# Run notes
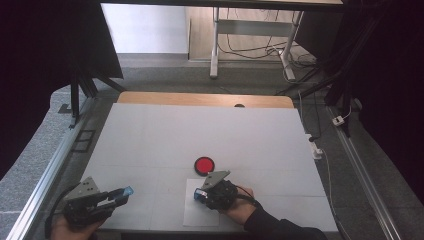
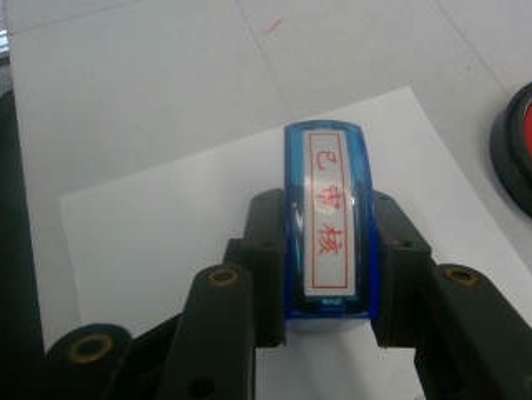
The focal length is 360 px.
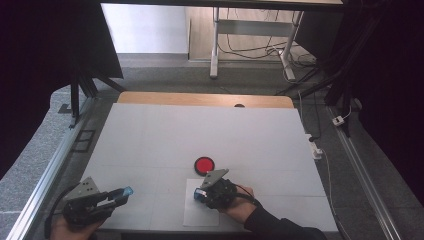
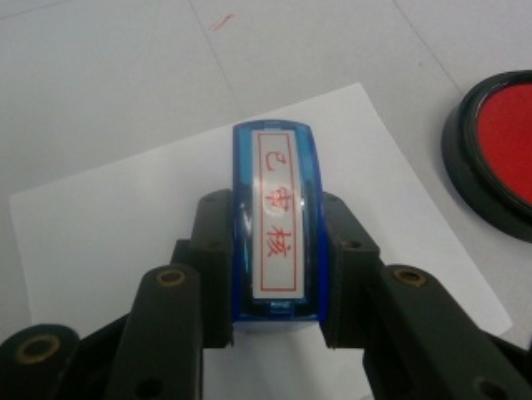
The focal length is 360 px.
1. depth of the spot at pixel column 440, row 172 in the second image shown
Its depth is about 5.4in.
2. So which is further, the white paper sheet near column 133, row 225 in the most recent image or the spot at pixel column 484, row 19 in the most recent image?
The spot at pixel column 484, row 19 in the most recent image sits farther back.
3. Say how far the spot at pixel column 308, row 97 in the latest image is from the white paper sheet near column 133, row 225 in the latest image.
Roughly 3.5in in a straight line.
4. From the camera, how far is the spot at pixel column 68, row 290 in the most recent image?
The camera is 4.6in from the spot at pixel column 68, row 290 in the most recent image.
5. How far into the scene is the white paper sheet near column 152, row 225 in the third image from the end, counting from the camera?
5.3in.
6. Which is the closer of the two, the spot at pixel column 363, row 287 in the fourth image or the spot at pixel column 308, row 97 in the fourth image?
The spot at pixel column 363, row 287 in the fourth image, I think.
